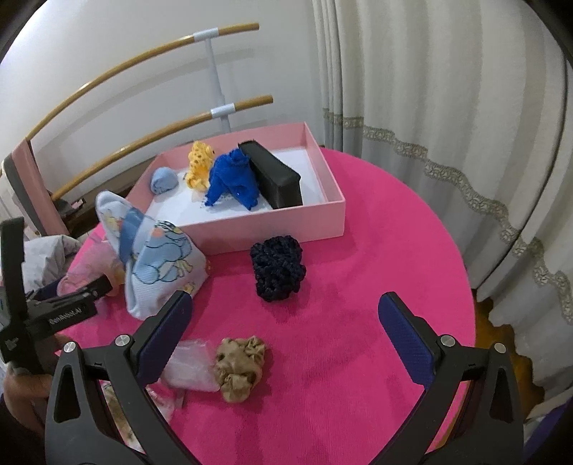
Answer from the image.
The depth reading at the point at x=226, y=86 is 46.0 in.
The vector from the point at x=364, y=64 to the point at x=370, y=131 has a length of 15.1 in.
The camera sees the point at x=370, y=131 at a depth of 41.6 in.
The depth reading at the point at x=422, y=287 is 6.7 in.
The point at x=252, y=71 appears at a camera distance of 45.6 in.
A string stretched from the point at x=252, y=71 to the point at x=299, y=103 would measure 17.5 in.
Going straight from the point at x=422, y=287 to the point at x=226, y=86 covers 58.7 in.
